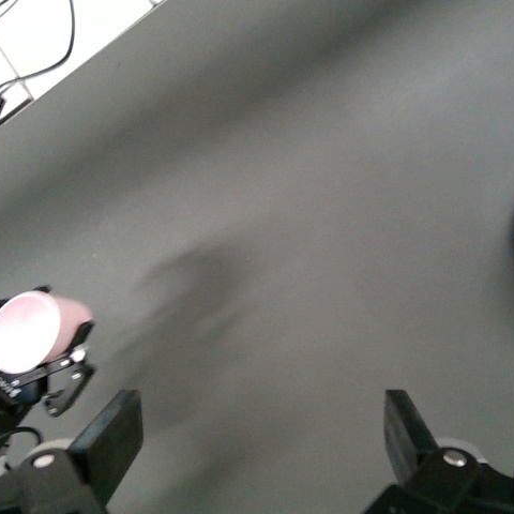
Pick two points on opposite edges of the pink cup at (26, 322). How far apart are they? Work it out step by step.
Actual size ≈ 7.1 cm
Endpoints: (6, 302), (59, 355)
Size in pixels = √((59 - 6)² + (355 - 302)²) = 75 px
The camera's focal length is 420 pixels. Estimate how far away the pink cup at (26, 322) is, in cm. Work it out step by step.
Depth = focal length × actual size / size in pixels = 420 × 7.1 / 75 = 39.8 cm
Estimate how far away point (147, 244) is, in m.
0.641
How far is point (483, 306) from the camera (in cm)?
59.3
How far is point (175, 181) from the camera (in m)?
0.619
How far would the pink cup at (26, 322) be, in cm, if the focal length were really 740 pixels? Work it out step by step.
Depth = focal length × actual size / size in pixels = 740 × 7.1 / 75 = 70.1 cm
